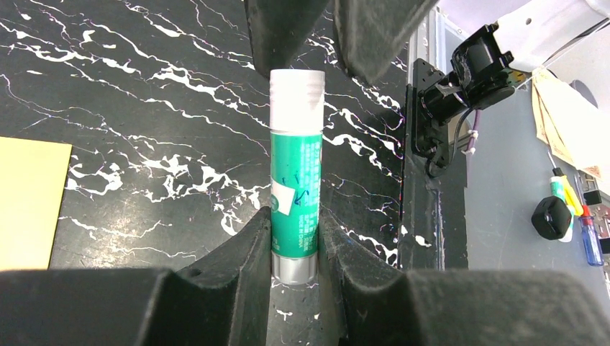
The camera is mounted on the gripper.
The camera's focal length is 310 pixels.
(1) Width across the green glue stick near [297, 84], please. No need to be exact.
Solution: approx. 2 cm
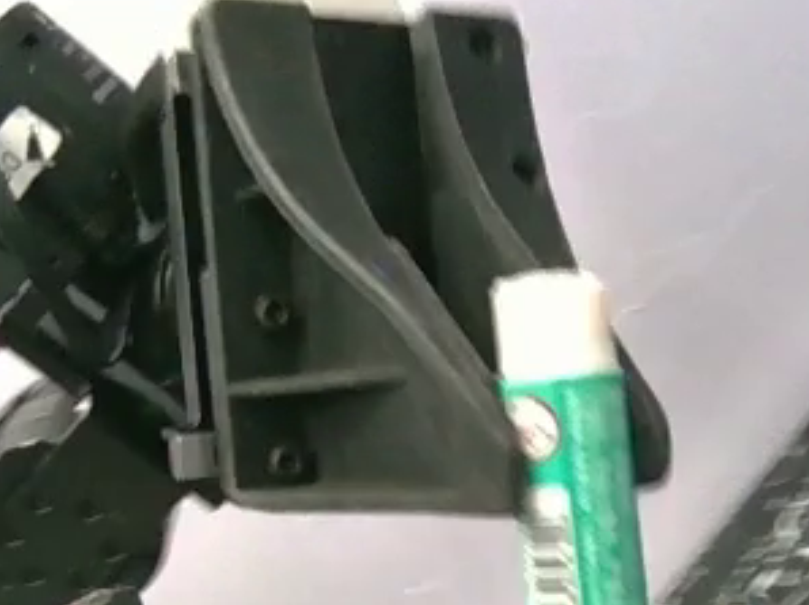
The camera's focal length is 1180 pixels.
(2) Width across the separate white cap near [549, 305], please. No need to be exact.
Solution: approx. 2 cm
